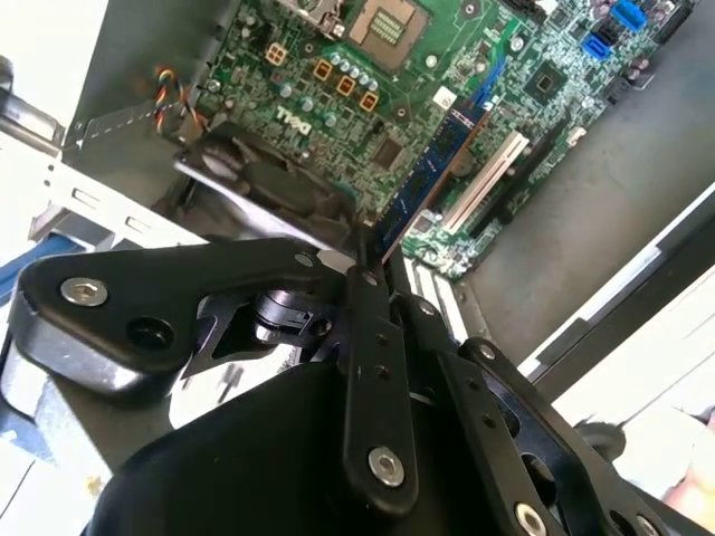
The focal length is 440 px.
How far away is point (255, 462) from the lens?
0.205 ft

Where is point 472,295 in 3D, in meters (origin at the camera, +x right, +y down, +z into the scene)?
(0.092, 0.022, 0.351)

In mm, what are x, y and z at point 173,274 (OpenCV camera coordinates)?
(-35, 1, 85)

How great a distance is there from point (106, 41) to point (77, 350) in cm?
15.5

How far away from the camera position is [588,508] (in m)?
0.081

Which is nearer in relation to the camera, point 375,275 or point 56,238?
point 375,275

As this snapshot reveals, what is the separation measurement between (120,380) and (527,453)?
0.278 feet

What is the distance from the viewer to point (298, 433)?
0.232ft

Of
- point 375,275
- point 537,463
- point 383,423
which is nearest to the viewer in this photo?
point 383,423

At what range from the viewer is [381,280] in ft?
0.412

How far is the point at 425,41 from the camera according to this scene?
29.0cm

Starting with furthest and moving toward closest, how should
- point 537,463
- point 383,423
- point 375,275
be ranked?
point 375,275
point 537,463
point 383,423

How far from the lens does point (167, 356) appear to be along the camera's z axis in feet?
0.227

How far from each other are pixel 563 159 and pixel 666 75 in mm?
78

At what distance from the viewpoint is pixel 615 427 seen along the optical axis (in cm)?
48.8

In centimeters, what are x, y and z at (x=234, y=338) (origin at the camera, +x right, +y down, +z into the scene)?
(-2.8, 1.6, 10.1)

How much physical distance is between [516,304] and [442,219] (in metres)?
0.089

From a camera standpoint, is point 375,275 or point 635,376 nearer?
point 375,275

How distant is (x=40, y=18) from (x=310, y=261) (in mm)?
143

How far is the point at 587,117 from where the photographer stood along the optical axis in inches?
12.25

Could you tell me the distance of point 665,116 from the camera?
0.259 m

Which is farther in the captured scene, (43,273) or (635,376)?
(635,376)

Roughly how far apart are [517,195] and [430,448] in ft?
0.976
